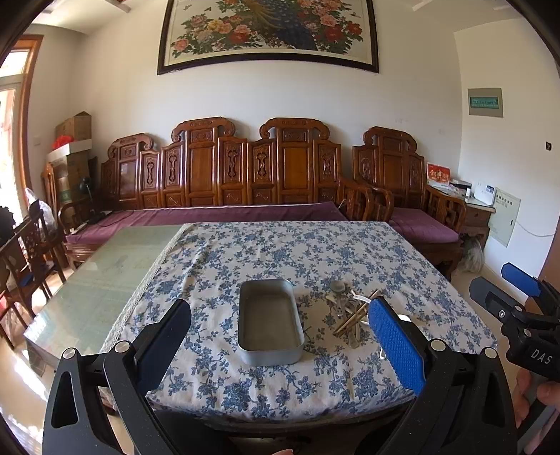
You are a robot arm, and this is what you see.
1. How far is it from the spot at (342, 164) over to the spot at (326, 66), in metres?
The spot at (342, 164) and the spot at (326, 66) are 0.831 metres apart.
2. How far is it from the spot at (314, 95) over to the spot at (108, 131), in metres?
The spot at (314, 95) and the spot at (108, 131) are 1.853 metres apart.
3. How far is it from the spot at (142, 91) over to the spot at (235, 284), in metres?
The spot at (142, 91) and the spot at (235, 284) are 1.871 metres apart.
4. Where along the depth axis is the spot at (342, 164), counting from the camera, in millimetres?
The camera sees the spot at (342, 164) at a depth of 1641 millimetres.
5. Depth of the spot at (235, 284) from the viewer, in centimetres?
Looking through the camera, the spot at (235, 284) is about 59.0 centimetres away.
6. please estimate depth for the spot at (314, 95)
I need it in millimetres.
Measured from the camera, the spot at (314, 95) is 1472 millimetres away.
